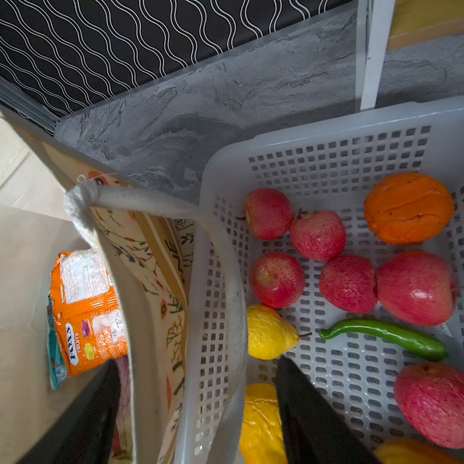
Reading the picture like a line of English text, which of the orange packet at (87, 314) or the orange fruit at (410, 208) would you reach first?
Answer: the orange packet
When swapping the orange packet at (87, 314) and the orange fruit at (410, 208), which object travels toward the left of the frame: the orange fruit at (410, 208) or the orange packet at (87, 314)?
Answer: the orange fruit
